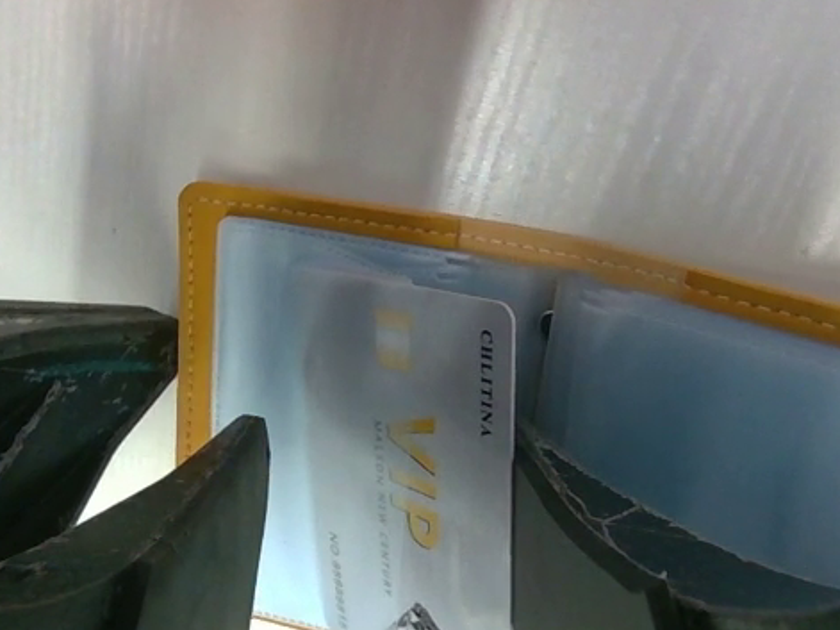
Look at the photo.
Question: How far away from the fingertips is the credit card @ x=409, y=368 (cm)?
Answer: 1.8cm

